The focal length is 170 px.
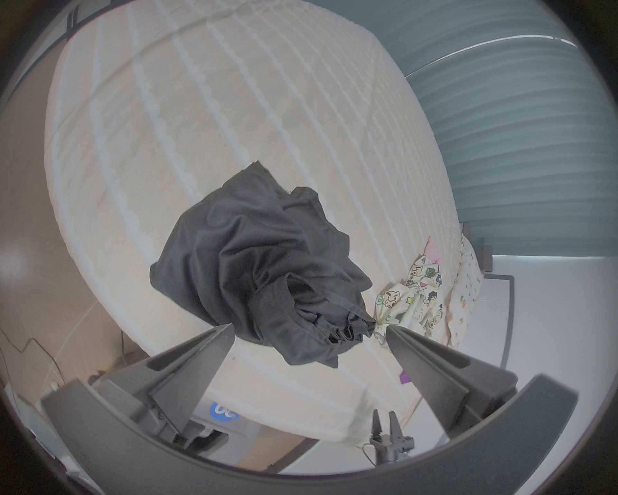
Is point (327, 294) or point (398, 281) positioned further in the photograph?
point (398, 281)

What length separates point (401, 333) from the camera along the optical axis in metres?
0.075

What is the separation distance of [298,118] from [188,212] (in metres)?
0.226

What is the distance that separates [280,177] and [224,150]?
0.269 feet

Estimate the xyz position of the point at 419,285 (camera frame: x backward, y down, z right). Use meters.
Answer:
(-0.376, 0.097, 0.286)

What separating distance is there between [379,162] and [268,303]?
386 mm

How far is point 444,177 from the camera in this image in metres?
0.781

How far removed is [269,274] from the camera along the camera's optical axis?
16.1 centimetres

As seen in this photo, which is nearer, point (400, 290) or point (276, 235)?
point (276, 235)

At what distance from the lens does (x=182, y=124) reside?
5.69 inches

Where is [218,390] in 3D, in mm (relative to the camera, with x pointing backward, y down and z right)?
(-168, 195, -122)

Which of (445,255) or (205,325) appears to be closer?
(205,325)

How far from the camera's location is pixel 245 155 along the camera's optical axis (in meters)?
0.192

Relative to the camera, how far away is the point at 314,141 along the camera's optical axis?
25.2 cm

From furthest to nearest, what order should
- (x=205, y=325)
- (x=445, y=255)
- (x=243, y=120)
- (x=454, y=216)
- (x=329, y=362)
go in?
(x=454, y=216), (x=445, y=255), (x=329, y=362), (x=243, y=120), (x=205, y=325)

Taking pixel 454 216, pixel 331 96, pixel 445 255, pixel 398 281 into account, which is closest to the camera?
pixel 331 96

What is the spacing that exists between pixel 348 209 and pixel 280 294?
0.681ft

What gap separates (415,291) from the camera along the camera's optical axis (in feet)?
1.070

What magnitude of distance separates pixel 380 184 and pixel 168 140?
0.397 metres

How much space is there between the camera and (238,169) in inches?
7.42

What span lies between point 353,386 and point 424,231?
513 mm

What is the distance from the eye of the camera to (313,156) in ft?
0.824

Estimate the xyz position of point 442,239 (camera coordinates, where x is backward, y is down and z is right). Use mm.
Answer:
(-646, -36, 625)
